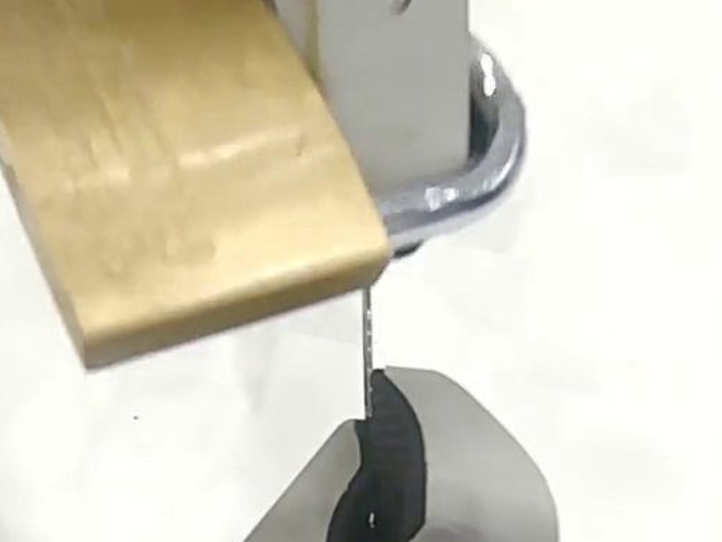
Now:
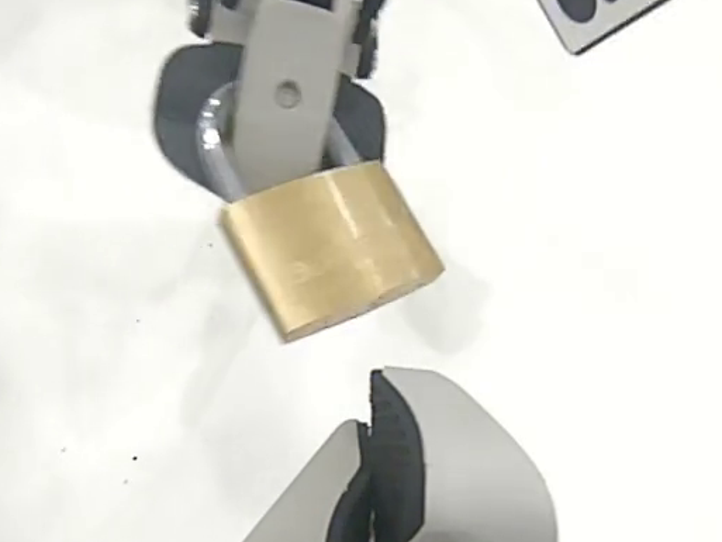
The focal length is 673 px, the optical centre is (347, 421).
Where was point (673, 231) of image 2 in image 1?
out of view
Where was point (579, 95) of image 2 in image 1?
out of view
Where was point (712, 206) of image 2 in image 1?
out of view
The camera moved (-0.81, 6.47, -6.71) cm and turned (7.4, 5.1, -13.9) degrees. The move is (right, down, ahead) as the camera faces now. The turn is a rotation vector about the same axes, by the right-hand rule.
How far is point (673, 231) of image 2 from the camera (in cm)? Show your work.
In image 1: out of view, so can't triangulate
Estimated depth ≈ 41.4 cm
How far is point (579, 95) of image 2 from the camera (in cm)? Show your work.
In image 1: out of view, so can't triangulate
Estimated depth ≈ 43.8 cm
